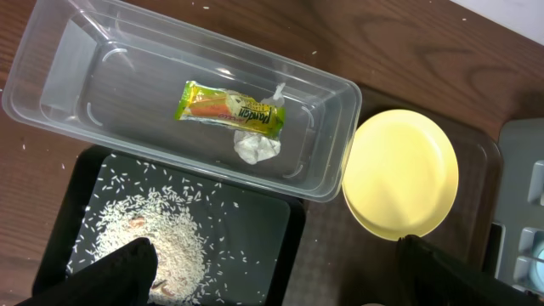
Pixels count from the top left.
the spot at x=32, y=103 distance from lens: 0.278 m
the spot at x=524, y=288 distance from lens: 0.373 m
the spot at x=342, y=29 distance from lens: 0.411 m
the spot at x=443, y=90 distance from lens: 0.437 m
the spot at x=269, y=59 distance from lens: 0.322 m
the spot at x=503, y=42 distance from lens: 0.462 m
